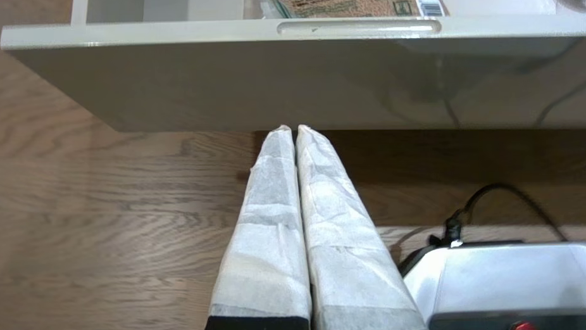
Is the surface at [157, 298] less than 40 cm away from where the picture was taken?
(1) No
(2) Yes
1
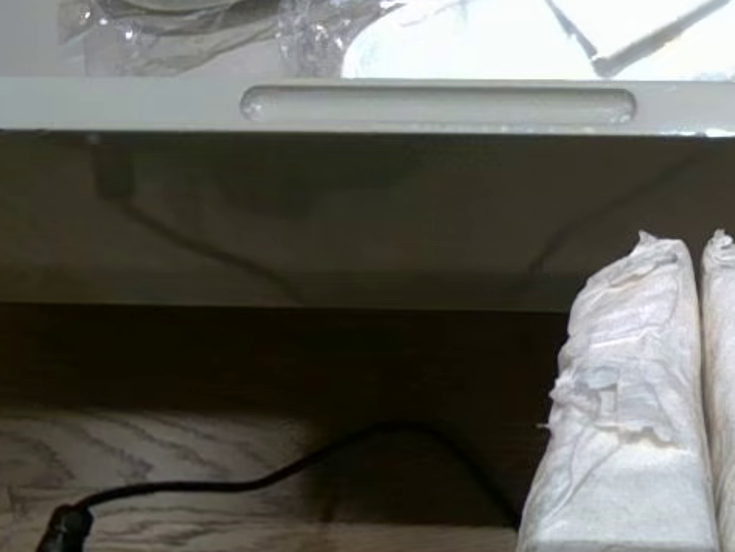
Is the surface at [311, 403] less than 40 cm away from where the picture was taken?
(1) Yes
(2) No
2
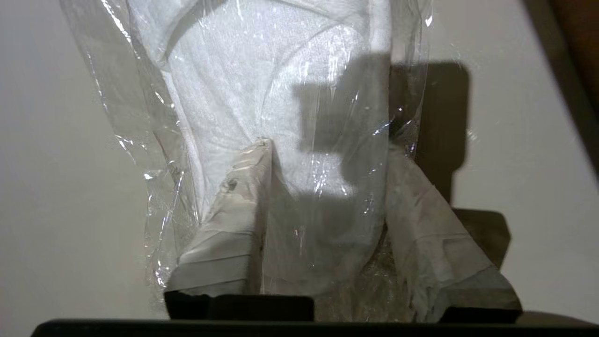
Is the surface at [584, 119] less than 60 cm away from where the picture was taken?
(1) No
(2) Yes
2
